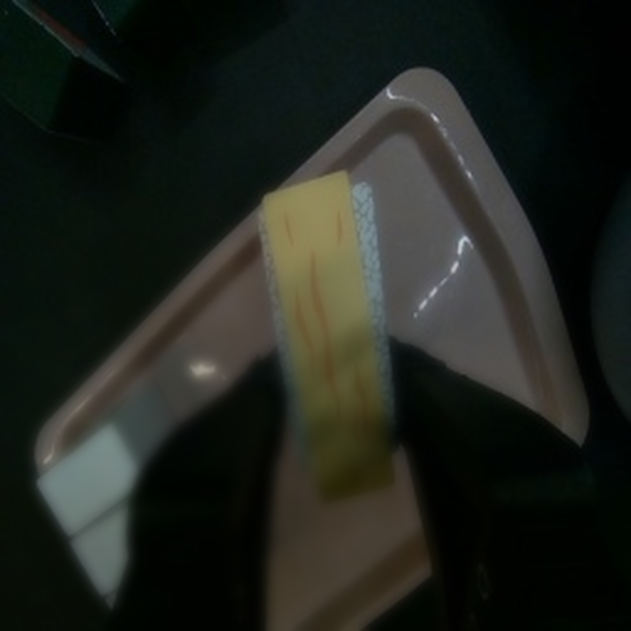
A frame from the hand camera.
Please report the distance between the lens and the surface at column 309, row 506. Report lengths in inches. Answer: 8.3 inches
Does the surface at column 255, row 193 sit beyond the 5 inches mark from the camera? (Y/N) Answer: Y
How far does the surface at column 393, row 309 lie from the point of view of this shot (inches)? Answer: 7.8 inches
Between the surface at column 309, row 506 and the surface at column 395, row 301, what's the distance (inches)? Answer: 3.8 inches
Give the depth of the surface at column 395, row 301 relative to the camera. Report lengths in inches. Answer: 7.7 inches
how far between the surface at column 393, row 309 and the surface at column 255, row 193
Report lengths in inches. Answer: 3.2 inches
